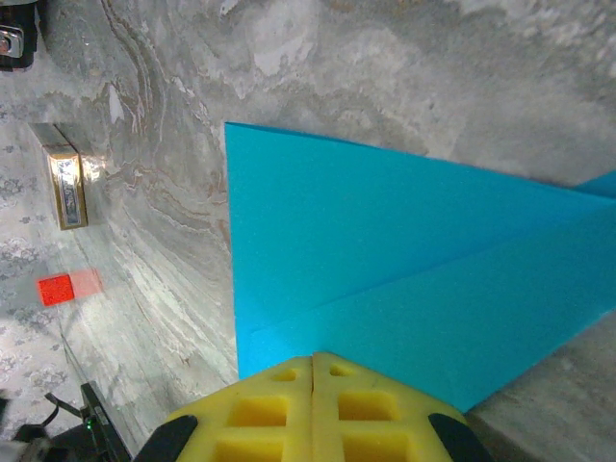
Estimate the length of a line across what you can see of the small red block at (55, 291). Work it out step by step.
True size ≈ 2.9 cm
Endpoints: (52, 277), (58, 302)
Apparent size = sqrt((58 - 52)^2 + (302 - 277)^2) = 26 px
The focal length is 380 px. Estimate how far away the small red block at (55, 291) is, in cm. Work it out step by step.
Depth = focal length * true size / apparent size = 380 * 2.9 / 26 = 42.4 cm
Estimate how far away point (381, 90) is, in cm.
6.7
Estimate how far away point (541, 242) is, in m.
0.051
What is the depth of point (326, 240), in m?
0.084
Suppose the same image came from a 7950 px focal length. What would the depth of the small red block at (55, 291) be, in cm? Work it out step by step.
Depth = focal length * true size / apparent size = 7950 * 2.9 / 26 = 886.7 cm
